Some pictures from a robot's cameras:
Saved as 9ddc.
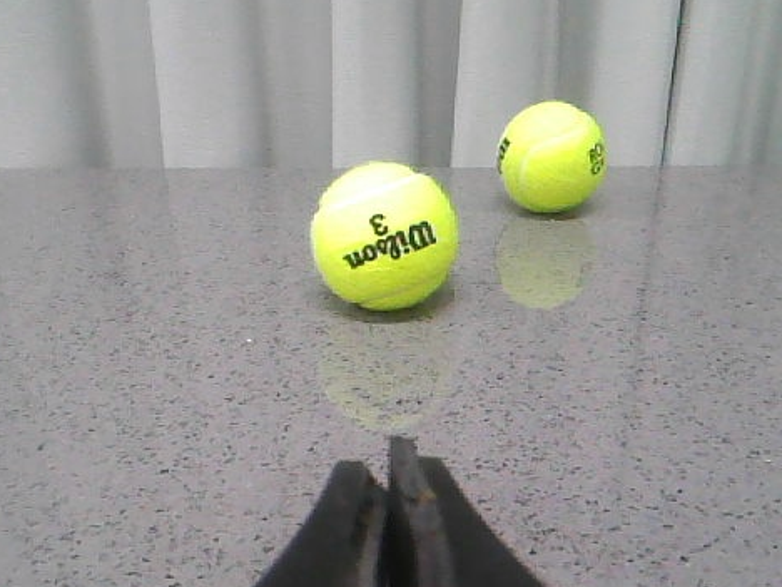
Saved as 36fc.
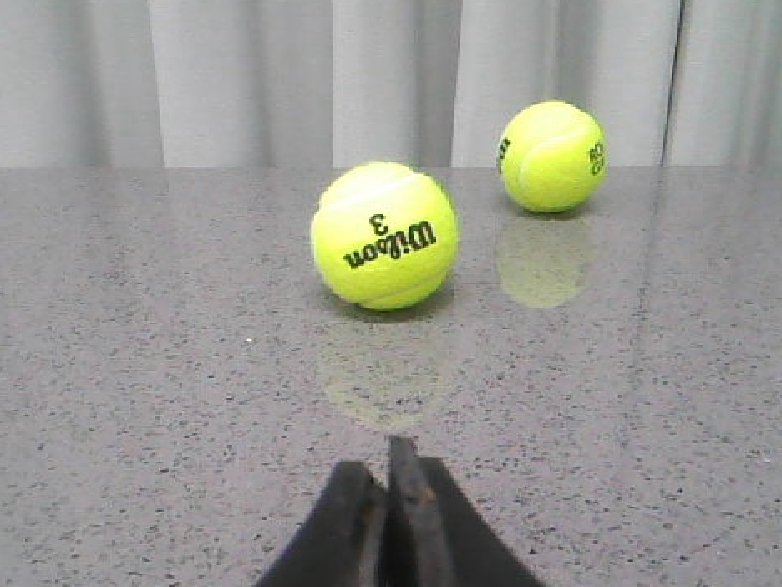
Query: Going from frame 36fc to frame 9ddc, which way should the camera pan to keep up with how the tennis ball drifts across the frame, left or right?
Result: Right.
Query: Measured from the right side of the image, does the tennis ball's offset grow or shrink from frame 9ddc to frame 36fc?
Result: Grow.
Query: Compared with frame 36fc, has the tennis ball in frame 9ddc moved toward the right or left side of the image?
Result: Right.
